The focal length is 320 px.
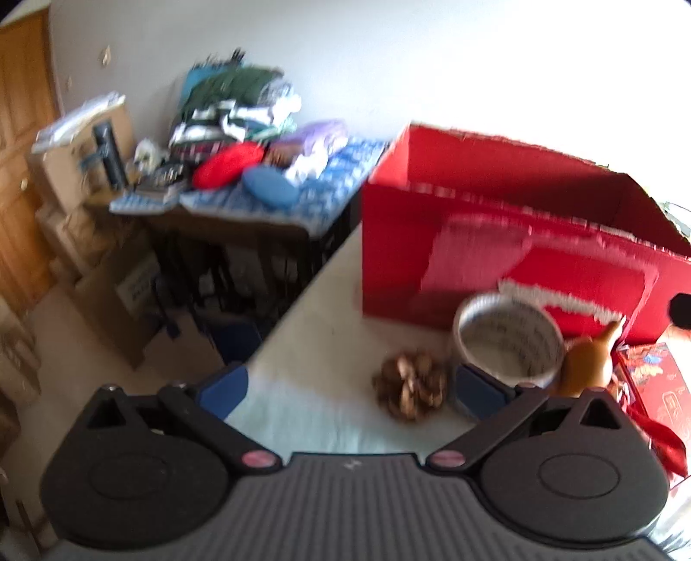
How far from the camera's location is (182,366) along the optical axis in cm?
78.0

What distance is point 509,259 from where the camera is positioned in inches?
7.91

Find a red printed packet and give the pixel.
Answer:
(648, 389)

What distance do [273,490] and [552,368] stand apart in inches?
7.77

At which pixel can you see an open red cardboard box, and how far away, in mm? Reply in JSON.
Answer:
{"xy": [509, 241], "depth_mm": 192}

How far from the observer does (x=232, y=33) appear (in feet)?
2.305

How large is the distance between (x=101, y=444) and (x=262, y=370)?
0.197m

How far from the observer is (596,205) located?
1.009ft

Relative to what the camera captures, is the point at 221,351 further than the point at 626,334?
Yes

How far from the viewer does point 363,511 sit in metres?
0.046

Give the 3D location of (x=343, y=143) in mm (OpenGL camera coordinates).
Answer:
(-29, 323, -665)

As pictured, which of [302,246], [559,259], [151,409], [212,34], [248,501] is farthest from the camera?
[212,34]

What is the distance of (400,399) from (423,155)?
276mm

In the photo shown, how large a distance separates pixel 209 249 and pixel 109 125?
60.0cm

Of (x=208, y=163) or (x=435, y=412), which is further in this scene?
(x=208, y=163)

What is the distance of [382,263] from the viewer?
9.49 inches

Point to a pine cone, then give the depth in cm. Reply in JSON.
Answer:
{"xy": [410, 389], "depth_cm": 20.1}

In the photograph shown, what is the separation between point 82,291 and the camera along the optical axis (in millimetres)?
834

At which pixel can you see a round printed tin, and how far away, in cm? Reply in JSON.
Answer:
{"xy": [509, 341], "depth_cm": 24.2}

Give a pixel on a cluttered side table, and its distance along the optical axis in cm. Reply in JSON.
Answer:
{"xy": [317, 205], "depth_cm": 47.8}

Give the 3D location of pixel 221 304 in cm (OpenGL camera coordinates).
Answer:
(-48.6, -5.9, -108.2)

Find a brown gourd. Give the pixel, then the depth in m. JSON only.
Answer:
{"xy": [587, 367], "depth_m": 0.164}

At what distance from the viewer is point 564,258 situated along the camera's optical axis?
185 millimetres
